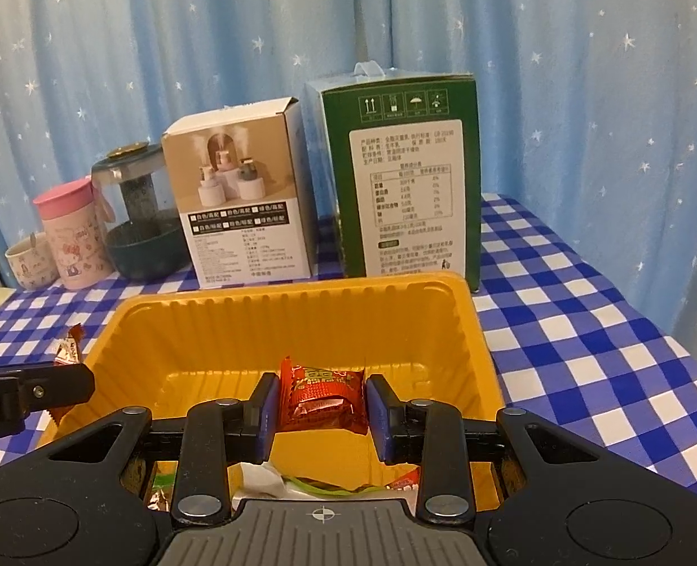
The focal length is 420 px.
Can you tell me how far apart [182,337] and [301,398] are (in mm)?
223

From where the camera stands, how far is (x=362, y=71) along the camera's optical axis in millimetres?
386

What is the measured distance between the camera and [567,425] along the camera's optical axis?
0.833 ft

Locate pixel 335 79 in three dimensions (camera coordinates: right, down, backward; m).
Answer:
(-0.011, -0.218, -0.416)

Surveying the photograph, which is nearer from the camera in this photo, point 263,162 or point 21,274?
point 263,162

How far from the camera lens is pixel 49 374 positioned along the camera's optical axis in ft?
0.413

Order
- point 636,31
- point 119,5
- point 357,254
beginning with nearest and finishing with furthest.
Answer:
1. point 357,254
2. point 636,31
3. point 119,5

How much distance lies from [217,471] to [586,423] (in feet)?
0.900

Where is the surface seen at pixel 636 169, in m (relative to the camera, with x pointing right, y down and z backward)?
(0.496, -0.192, -0.579)

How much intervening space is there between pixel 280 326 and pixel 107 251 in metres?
0.326

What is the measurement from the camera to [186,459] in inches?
2.66

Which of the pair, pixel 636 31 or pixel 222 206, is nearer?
pixel 222 206

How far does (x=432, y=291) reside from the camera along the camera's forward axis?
11.58 inches

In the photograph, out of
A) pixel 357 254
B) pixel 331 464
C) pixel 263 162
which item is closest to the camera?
pixel 331 464

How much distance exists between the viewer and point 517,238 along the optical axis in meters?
0.485

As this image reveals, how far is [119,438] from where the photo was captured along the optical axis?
7.1 centimetres

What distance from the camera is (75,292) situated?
493 millimetres

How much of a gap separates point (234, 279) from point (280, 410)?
0.358m

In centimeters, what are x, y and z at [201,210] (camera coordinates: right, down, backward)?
(-15.6, -7.7, -42.6)

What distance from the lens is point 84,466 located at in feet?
0.190

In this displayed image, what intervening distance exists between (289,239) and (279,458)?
243 millimetres

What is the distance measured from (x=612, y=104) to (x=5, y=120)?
1349 millimetres

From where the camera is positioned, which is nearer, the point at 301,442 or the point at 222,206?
the point at 301,442
